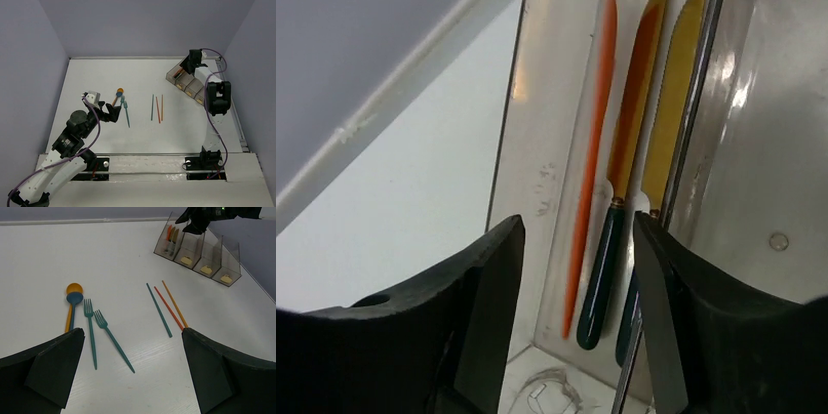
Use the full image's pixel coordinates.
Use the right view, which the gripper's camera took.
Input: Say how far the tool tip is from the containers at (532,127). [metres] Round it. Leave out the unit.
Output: 0.11
